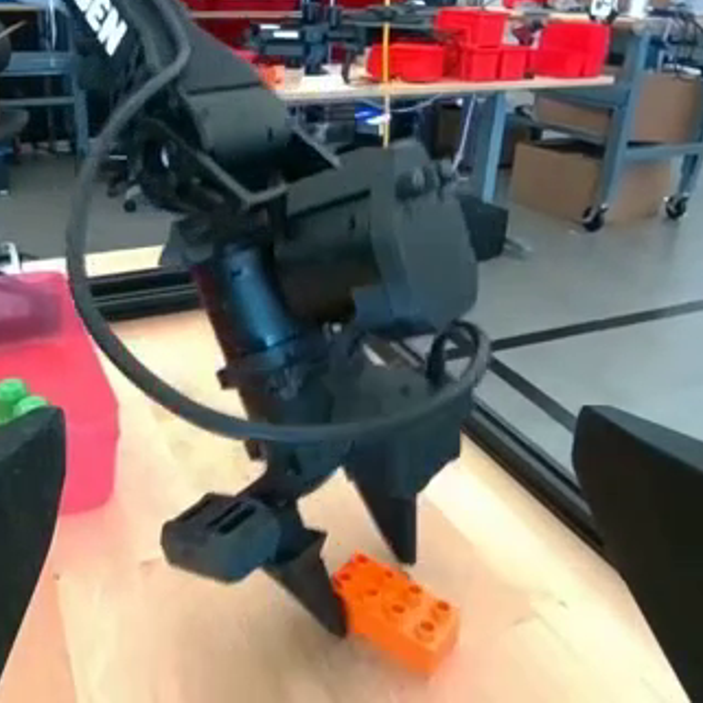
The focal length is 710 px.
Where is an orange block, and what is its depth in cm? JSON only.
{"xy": [404, 618], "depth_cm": 34.4}
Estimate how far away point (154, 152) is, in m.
0.320
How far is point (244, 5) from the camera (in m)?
3.790
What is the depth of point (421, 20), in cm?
288.9
